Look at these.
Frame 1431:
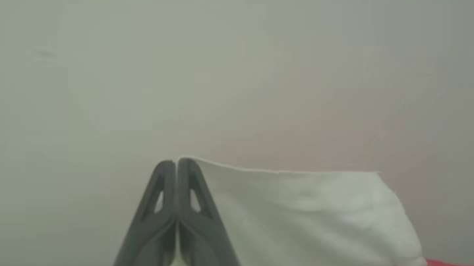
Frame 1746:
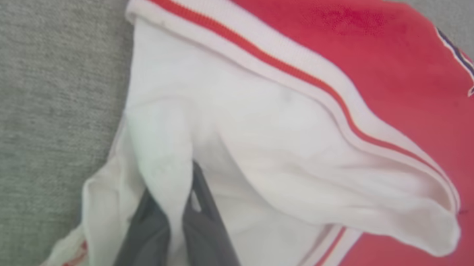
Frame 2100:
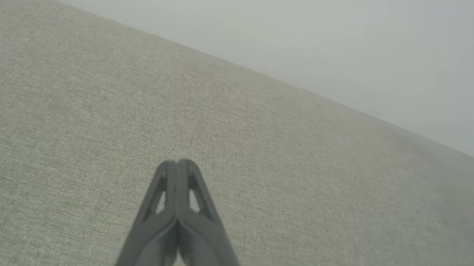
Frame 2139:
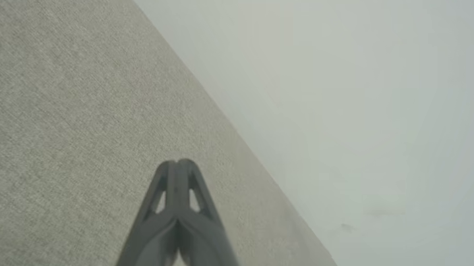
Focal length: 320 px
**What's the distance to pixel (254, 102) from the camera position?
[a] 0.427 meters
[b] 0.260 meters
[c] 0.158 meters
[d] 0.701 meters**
d

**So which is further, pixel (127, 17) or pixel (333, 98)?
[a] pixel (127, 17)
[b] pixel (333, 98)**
b

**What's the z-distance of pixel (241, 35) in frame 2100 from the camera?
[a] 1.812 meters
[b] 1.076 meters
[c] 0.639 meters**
c

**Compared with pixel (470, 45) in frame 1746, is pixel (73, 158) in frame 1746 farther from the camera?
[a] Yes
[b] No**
b

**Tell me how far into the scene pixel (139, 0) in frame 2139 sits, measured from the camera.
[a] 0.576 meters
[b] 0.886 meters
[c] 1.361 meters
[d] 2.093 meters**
a

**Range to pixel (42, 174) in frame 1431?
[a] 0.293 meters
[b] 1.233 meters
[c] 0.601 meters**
a

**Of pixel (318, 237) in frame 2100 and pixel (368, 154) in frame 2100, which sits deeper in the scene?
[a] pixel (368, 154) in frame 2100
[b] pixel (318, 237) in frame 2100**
a

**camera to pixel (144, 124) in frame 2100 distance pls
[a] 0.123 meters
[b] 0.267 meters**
b

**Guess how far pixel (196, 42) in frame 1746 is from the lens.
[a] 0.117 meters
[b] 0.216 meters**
a

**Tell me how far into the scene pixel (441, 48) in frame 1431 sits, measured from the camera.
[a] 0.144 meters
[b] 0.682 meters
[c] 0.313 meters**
c

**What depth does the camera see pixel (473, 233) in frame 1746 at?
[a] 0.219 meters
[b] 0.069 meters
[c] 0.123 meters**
a

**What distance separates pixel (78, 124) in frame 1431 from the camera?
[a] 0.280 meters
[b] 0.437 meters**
a

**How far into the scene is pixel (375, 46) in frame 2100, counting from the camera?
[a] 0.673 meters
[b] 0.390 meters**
a

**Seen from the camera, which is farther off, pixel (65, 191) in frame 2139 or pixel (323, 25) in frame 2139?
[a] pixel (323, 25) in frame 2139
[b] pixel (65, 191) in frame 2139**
a

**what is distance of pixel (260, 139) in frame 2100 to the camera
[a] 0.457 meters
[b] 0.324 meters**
b

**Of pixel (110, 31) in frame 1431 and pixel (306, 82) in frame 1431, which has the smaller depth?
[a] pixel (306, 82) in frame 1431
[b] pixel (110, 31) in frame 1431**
b

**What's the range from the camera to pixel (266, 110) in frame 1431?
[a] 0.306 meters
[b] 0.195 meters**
a

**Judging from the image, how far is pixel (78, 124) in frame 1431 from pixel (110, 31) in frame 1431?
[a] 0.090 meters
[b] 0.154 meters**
a

